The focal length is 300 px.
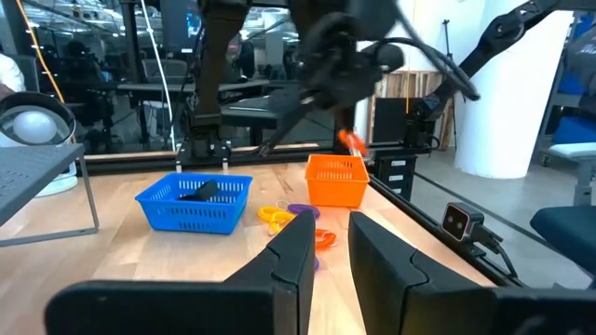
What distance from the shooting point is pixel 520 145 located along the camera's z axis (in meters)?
2.394

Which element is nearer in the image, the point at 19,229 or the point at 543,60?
the point at 19,229

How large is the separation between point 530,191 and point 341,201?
2.352m

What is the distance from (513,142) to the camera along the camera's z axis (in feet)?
7.828

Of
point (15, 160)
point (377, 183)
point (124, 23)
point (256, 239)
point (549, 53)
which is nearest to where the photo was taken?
point (15, 160)

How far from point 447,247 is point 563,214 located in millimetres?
889

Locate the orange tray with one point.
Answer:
(337,180)

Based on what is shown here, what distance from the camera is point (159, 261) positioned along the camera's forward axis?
0.379 meters

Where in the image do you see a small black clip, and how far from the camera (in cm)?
(200, 190), 48.9 cm

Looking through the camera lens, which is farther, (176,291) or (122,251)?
(122,251)

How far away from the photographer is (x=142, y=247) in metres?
0.409

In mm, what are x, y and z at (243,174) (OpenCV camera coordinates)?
(-128, 9, 677)

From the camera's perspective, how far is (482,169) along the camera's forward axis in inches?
99.95

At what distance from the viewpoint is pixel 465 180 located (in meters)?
2.409

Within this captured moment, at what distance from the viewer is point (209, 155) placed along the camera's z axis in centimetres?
73.1

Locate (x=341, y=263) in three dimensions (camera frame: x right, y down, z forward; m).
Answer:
(0.051, 0.118, 0.380)

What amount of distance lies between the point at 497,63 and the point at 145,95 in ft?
7.872

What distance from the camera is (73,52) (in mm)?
2413

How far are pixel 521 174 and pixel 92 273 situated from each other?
2.999m
